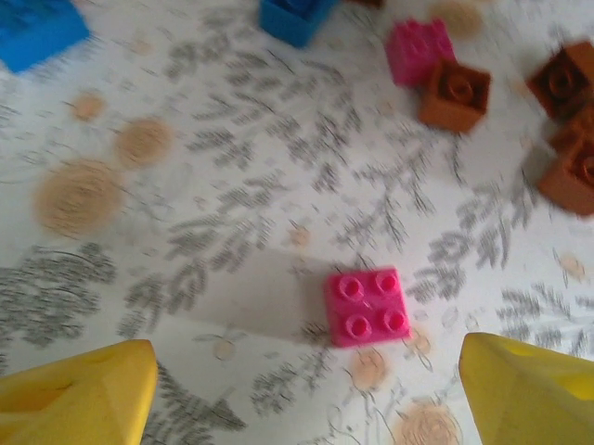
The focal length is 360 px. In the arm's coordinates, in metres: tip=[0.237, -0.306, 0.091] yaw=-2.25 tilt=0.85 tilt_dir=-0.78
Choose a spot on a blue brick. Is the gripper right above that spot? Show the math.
Blue brick: pixel (38, 28)
Spot straight below the gripper: (288, 362)
Offset right in the picture ≈ -0.134 m
Offset up in the picture ≈ 0.163 m
Picture right, in the arm's axes = (cos(yaw), sin(yaw)) = (cos(-2.25), sin(-2.25)) = (-0.628, -0.778)
Picture up, in the arm's axes = (-sin(yaw), cos(yaw)) = (0.778, -0.628)
Move = offset right × picture right + offset up × picture up = -0.134 × (-0.628, -0.778) + 0.163 × (0.778, -0.628) = (0.211, 0.002) m
Goal = tip + move = (0.237, -0.306) + (0.211, 0.002) = (0.448, -0.304) m
Length of the move = √(0.211² + 0.002²) = 0.211 m
Lined up (within 0.02 m)? 0.211 ≥ 0.02, so no
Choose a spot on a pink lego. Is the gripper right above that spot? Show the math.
Pink lego: pixel (366, 311)
Spot straight below the gripper: (288, 362)
Offset right in the picture ≈ 0.031 m
Offset up in the picture ≈ 0.020 m
Picture right, in the arm's axes = (cos(yaw), sin(yaw)) = (cos(-2.25), sin(-2.25)) = (-0.628, -0.778)
Picture up, in the arm's axes = (-sin(yaw), cos(yaw)) = (0.778, -0.628)
Move = offset right × picture right + offset up × picture up = 0.031 × (-0.628, -0.778) + 0.020 × (0.778, -0.628) = (-0.004, -0.037) m
Goal = tip + move = (0.237, -0.306) + (-0.004, -0.037) = (0.233, -0.343) m
Length of the move = √((-0.004)² + (-0.037)²) = 0.037 m
Lined up (within 0.02 m)? 0.037 ≥ 0.02, so no
